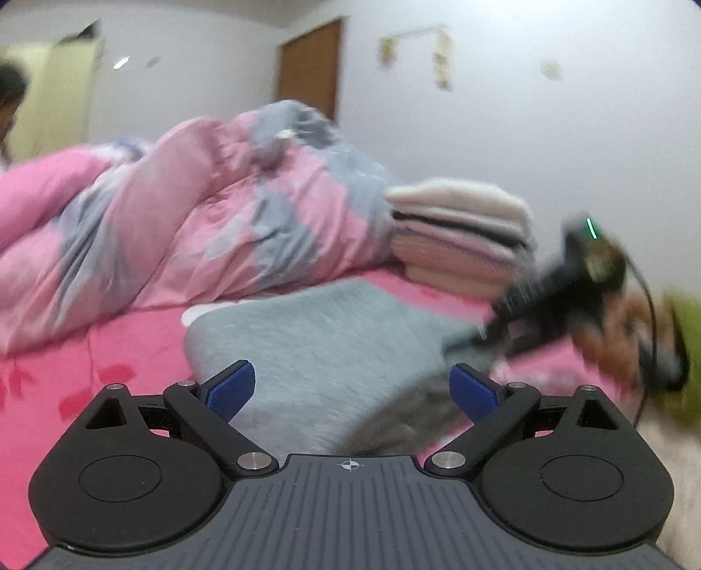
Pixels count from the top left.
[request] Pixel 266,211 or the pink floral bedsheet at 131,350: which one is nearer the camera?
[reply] The pink floral bedsheet at 131,350
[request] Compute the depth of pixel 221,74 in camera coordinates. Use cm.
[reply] Around 215 centimeters
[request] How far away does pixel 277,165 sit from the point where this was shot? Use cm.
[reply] Around 70 centimeters
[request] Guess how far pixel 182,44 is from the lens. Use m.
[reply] Around 1.80 meters
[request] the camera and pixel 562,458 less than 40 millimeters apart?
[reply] No
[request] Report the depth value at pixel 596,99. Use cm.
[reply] Around 95 centimeters
